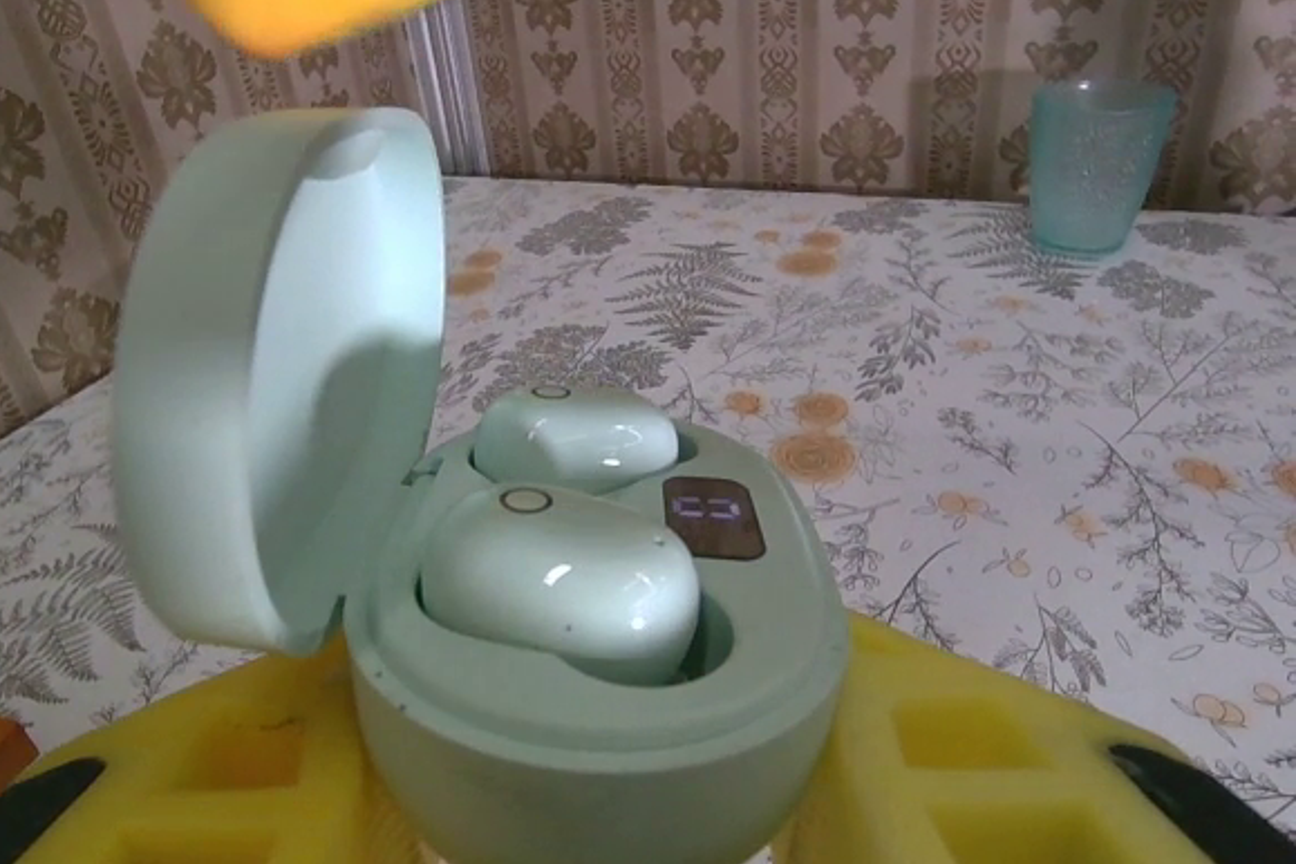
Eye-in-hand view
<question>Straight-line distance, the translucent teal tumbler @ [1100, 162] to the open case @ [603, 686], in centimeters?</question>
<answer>I'd say 57.5 centimeters.</answer>
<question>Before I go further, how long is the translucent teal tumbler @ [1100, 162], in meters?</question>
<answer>About 0.117 meters.</answer>
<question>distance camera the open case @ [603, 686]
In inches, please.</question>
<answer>Maybe 2.2 inches.</answer>
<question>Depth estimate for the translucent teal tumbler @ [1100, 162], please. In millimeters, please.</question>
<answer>Roughly 523 millimeters from the viewpoint.</answer>
